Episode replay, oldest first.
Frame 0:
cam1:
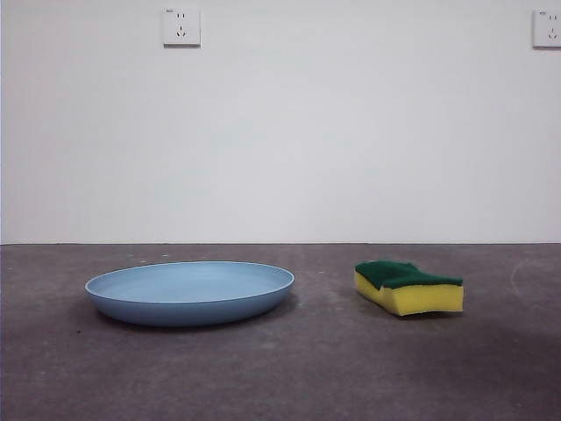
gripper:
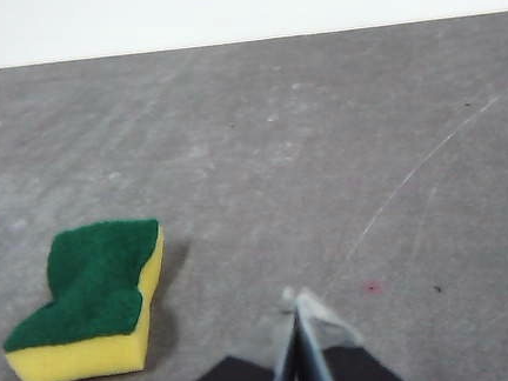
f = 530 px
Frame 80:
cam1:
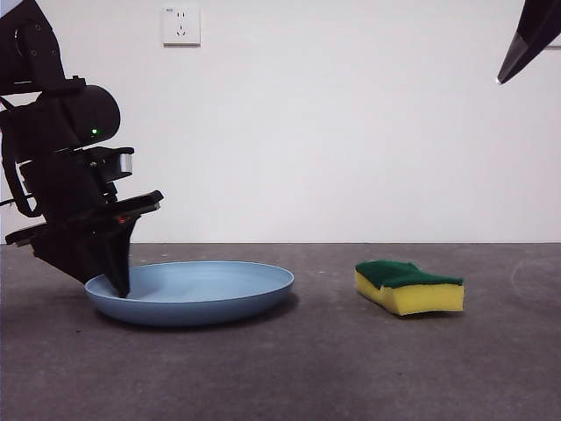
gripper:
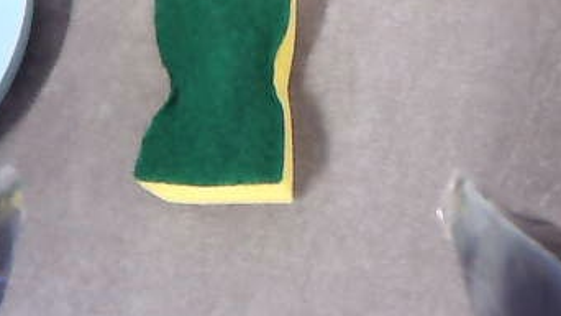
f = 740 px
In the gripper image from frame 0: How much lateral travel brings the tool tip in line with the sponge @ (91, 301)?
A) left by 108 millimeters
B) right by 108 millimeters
A
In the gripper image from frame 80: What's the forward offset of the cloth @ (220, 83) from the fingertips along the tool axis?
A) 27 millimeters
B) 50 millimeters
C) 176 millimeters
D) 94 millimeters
C
